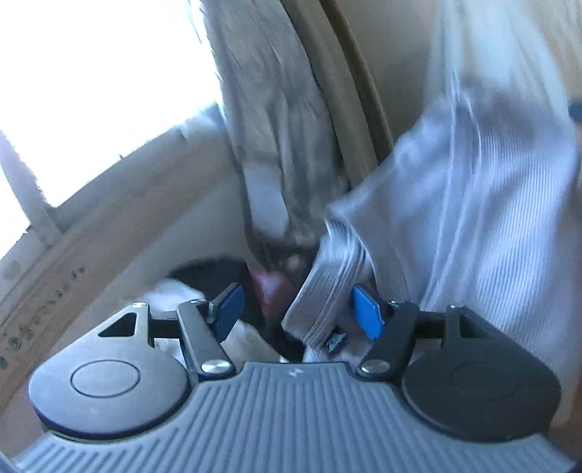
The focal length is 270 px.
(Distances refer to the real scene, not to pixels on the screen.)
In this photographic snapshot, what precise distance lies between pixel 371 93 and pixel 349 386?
3.093 ft

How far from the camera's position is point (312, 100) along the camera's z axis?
2.566 ft

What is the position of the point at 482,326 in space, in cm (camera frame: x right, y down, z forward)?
(6.4, 3.2, 7.3)

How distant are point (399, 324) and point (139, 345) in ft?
0.272

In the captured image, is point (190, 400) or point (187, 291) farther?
point (187, 291)

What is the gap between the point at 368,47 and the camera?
815 millimetres

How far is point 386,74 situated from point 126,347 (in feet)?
3.569

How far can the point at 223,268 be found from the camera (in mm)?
411

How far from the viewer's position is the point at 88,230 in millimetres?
483

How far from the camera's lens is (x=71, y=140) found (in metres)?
0.459

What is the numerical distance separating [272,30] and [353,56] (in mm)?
289

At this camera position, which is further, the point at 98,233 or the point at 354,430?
the point at 98,233

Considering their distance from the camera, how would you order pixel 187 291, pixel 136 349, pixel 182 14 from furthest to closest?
pixel 182 14 > pixel 187 291 > pixel 136 349

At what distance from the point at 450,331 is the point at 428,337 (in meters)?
0.016

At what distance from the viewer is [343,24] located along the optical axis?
0.720m

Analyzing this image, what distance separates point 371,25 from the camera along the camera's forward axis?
30.30 inches

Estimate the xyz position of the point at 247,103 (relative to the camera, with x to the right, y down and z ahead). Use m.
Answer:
(-0.138, -0.378, 0.721)

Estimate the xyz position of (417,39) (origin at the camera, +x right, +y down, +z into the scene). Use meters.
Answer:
(0.439, -0.702, 0.719)

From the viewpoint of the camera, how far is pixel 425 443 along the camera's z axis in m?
0.036

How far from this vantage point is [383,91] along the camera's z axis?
86.8 centimetres

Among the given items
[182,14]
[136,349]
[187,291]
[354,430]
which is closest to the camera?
[354,430]

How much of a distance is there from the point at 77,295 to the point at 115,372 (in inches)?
23.00

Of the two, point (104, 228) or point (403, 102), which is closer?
point (104, 228)
